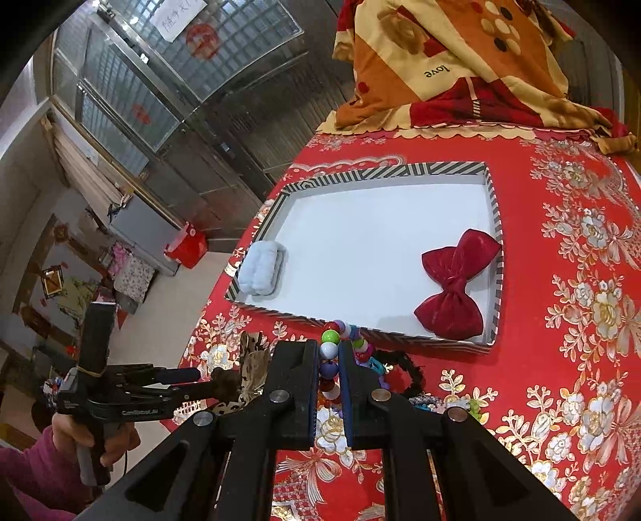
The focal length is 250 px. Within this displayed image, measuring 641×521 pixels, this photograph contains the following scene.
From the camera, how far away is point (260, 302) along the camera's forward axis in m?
0.342

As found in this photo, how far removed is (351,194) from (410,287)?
19.3 cm

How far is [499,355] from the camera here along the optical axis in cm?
17.3

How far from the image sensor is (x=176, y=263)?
8.296 ft

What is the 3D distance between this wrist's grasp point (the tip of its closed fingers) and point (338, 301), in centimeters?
15.3

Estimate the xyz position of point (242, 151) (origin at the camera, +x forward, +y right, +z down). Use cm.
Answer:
(109.0, -41.7, -68.3)

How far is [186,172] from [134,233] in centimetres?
127.2

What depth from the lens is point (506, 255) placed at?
210 mm

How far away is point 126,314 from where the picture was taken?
2.960m

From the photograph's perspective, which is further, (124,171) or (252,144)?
(124,171)

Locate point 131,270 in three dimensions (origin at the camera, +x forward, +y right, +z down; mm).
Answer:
(2512, -2501, -188)

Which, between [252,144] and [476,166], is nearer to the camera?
[476,166]

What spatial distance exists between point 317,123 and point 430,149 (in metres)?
0.632

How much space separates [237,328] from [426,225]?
0.953 feet

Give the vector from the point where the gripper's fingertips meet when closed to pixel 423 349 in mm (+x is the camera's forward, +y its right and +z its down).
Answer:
(82, 92, 24)

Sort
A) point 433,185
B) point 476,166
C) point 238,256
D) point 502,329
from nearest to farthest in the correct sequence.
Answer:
1. point 502,329
2. point 476,166
3. point 433,185
4. point 238,256

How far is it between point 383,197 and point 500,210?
0.165 m

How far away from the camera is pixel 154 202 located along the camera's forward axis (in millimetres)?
2062

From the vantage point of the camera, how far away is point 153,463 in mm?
40

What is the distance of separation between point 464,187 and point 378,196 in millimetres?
124

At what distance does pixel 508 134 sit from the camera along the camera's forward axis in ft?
0.908

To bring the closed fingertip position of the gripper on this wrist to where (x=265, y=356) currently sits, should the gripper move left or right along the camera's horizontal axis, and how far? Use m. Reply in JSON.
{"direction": "left", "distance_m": 0.068}

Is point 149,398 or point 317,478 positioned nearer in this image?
point 149,398

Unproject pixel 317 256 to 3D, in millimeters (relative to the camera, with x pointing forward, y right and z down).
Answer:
(332, -7, -38)

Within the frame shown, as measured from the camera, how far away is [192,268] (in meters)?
2.340

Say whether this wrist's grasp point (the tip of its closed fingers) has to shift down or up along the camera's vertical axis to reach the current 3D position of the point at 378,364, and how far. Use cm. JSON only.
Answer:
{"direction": "down", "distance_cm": 3.6}

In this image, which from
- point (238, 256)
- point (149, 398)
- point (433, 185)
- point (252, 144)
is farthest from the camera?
point (252, 144)
